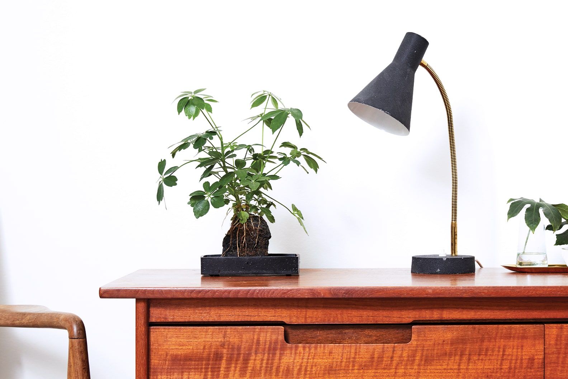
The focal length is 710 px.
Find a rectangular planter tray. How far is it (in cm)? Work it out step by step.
Pixel: (250, 265)
Endpoints: (201, 266), (297, 265)
Size in the image = sqrt((297 - 201)^2 + (266 - 265)^2) = 96 px
True size: about 16.9 cm
Depth = focal length * true size / size in the image = 710 * 16.9 / 96 = 125.0 cm
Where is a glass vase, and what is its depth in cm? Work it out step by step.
Pixel: (531, 246)
Endpoints: (524, 218), (534, 266)
Size in the image = sqrt((534 - 524)^2 + (266 - 218)^2) = 49 px
True size: about 9.3 cm
Depth = focal length * true size / size in the image = 710 * 9.3 / 49 = 134.8 cm
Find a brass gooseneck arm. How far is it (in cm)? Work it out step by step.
Pixel: (451, 151)
Endpoints: (425, 61), (456, 254)
Size in the image = sqrt((456 - 425)^2 + (254 - 61)^2) = 195 px
True size: about 36.9 cm
Depth = focal length * true size / size in the image = 710 * 36.9 / 195 = 134.4 cm
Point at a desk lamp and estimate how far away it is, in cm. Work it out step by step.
Pixel: (395, 121)
Endpoints: (402, 41), (451, 272)
Size in the image = sqrt((451 - 402)^2 + (272 - 41)^2) = 236 px
True size: about 42.2 cm
Depth = focal length * true size / size in the image = 710 * 42.2 / 236 = 127.0 cm
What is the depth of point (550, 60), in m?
1.507
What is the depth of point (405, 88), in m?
1.244
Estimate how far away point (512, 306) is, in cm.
111.5
